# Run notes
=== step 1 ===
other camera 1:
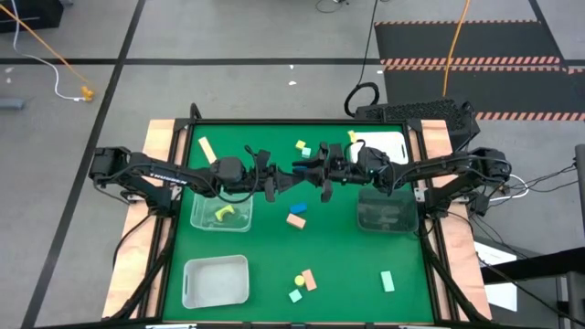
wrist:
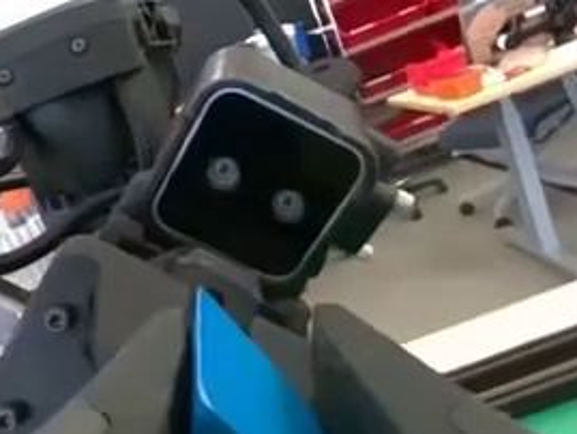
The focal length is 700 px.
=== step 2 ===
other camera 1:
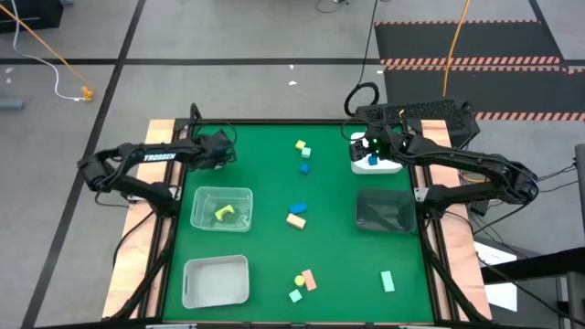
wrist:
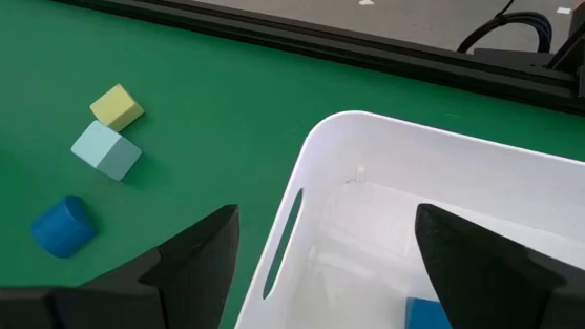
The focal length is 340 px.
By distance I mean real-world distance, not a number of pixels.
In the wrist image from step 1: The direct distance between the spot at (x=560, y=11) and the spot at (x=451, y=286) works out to 3.4 feet.
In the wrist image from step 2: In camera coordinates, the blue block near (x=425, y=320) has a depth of 0.6 feet.
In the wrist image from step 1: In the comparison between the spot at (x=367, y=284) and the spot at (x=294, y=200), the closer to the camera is the spot at (x=294, y=200).
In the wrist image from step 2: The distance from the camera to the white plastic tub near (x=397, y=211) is 0.7 feet.
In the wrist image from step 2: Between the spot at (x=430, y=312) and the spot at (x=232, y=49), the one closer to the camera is the spot at (x=430, y=312).
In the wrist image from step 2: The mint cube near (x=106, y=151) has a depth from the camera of 0.8 feet.
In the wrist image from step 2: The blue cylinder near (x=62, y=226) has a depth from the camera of 0.8 feet.
